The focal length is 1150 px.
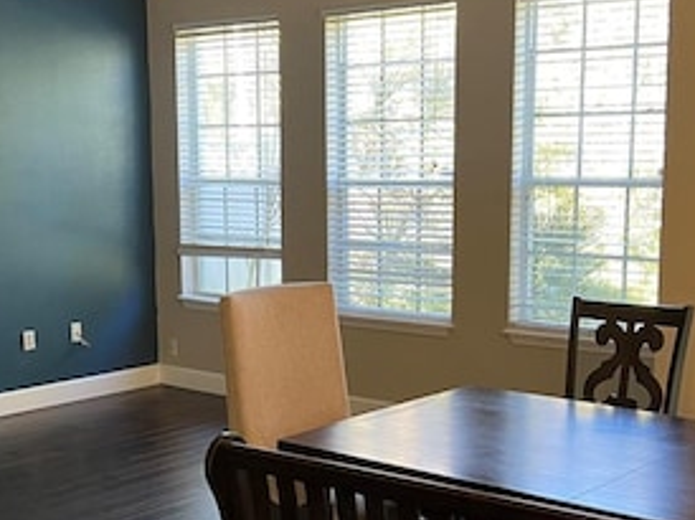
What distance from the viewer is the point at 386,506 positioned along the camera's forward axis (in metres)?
2.53

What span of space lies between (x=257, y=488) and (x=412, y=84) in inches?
146

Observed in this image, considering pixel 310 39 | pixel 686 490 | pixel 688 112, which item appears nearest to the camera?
pixel 686 490

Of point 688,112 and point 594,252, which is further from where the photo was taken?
point 594,252

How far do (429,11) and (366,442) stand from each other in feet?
11.2

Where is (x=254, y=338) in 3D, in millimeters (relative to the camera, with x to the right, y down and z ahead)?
(-274, 233, 3382)

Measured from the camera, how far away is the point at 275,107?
6633 mm

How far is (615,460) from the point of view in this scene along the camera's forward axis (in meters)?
2.80

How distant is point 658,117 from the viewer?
205 inches

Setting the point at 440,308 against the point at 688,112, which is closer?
the point at 688,112

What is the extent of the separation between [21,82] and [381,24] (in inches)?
80.2

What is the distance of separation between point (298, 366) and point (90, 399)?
362cm

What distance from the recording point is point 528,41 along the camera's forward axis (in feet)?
18.3

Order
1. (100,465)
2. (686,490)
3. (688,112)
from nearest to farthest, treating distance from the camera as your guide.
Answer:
(686,490) → (688,112) → (100,465)

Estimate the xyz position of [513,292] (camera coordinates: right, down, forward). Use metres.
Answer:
(0.81, 0.17, 5.71)

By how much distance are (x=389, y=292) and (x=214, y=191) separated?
4.61 ft

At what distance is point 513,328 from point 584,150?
92 cm

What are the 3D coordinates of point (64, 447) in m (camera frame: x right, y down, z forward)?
(-1.42, 0.94, 5.69)

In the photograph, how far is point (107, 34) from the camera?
6906 millimetres

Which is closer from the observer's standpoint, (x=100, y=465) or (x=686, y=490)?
(x=686, y=490)

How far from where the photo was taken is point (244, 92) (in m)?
6.76

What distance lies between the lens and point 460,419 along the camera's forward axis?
323 centimetres

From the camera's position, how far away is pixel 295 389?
11.5 feet
